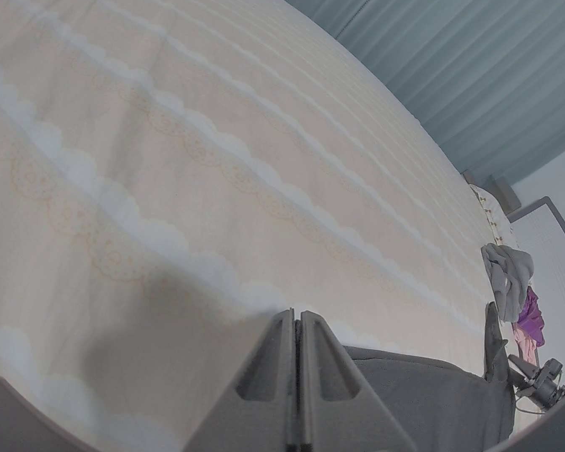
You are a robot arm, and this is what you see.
Of the surface at (297, 148) and the surface at (441, 115), the one with the larger depth is the surface at (441, 115).
The surface at (445, 67) sits 87.2 centimetres from the camera.
As for the surface at (300, 17) and the surface at (195, 377), the farther away is the surface at (300, 17).
The photo places the surface at (348, 158) at a depth of 22.8 centimetres.
The 3D distance between the surface at (300, 17) and the surface at (195, 377) comes to 102.5 centimetres.
